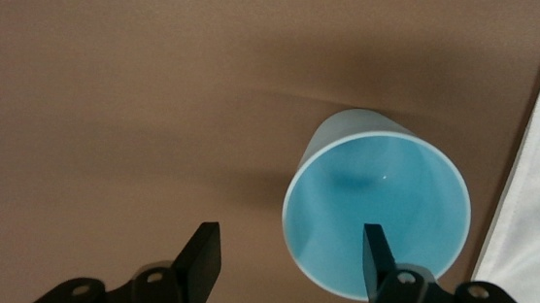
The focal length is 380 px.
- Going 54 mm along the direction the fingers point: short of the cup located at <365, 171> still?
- yep
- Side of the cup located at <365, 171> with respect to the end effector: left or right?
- Looks like right.
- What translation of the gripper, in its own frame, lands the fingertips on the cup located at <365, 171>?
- Go 42 mm right, 20 mm up and 70 mm forward.
